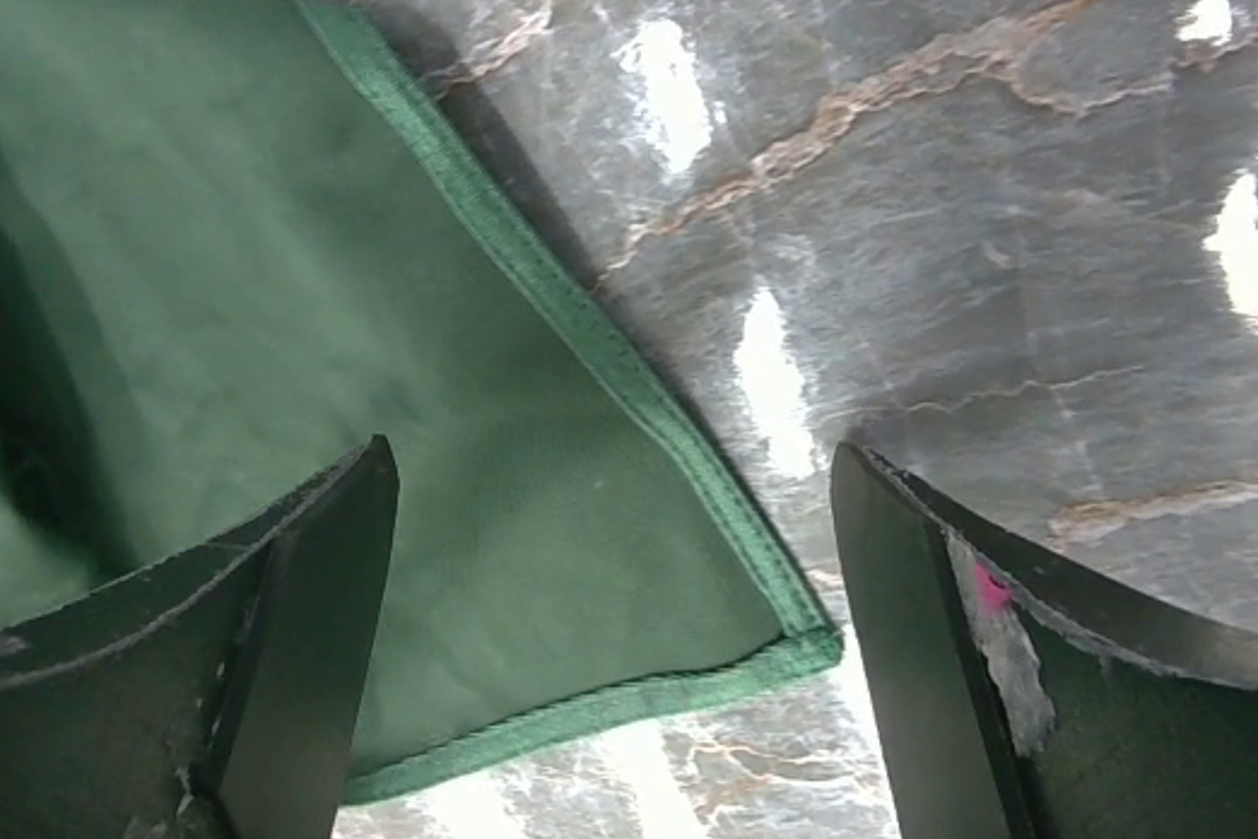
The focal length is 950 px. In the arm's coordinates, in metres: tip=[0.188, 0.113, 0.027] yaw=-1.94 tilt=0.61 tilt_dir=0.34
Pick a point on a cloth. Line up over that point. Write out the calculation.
Cloth: pixel (181, 247)
Where the gripper would land: (652, 417)
Error right in the image ≈ -0.102 m
Error up in the image ≈ 0.018 m
Image right, in the arm's axes = (cos(yaw), sin(yaw)) = (cos(-1.94), sin(-1.94)) = (-0.361, -0.933)
Image up, in the arm's axes = (-sin(yaw), cos(yaw)) = (0.933, -0.361)
Move = error right · image right + error up · image up = -0.102 · (-0.361, -0.933) + 0.018 · (0.933, -0.361) = (0.054, 0.089) m
New position = tip + move = (0.188, 0.113) + (0.054, 0.089) = (0.242, 0.202) m
Length of the move = √(0.054² + 0.089²) = 0.104 m
Lined up already (within 0.02 m)? 0.104 ≥ 0.02, so no
